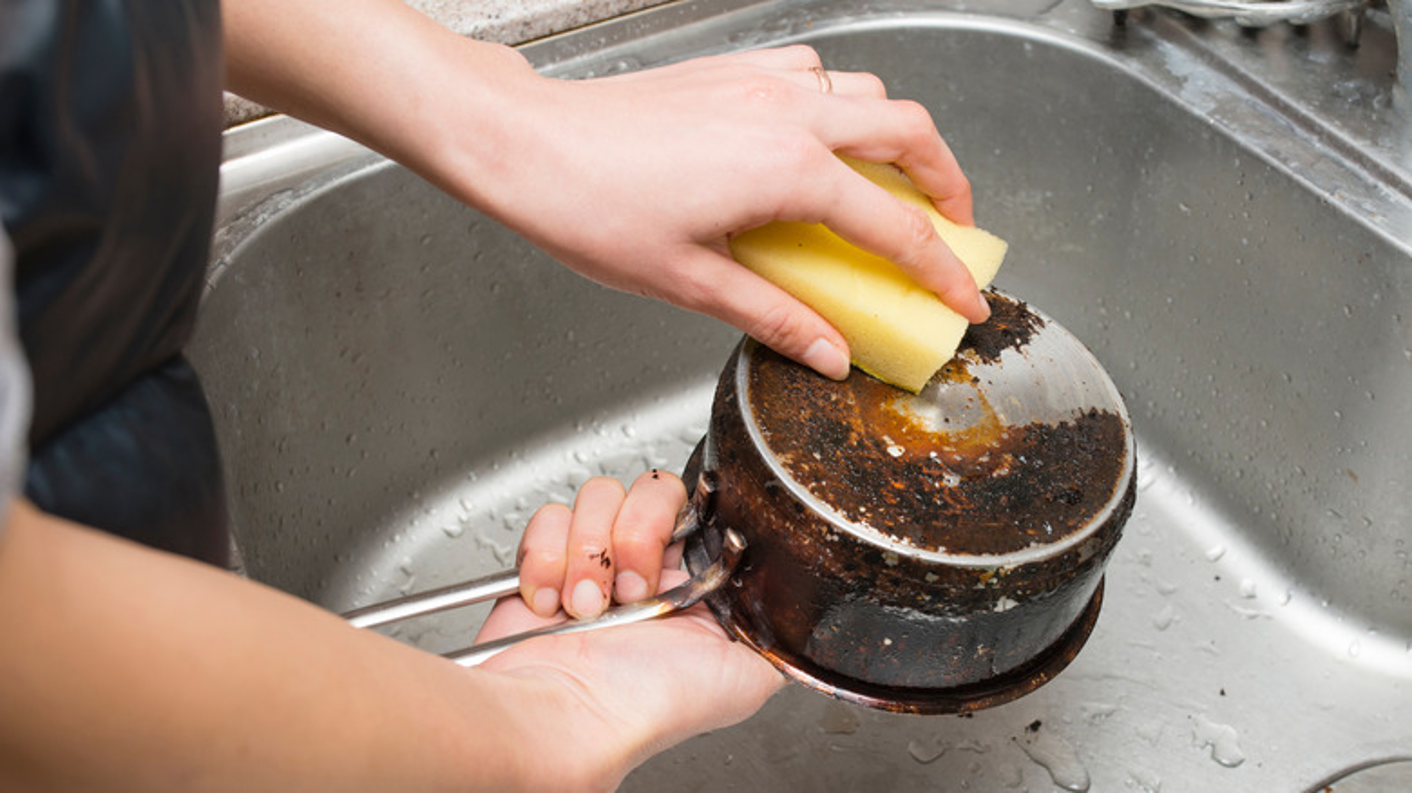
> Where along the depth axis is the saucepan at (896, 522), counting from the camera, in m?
It's 0.484m away.
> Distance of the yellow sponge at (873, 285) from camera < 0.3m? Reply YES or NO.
NO
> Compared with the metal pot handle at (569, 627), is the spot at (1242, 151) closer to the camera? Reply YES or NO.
NO
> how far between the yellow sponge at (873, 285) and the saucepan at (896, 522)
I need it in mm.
The distance is about 84mm.
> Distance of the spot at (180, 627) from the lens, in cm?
Around 33.1cm.
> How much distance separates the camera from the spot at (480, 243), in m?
That's 0.704m.
